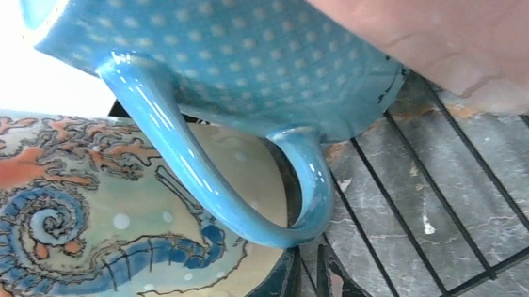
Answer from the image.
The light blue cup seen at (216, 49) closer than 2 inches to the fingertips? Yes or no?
no
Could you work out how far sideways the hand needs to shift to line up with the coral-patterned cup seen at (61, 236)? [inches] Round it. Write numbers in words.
three inches to the left
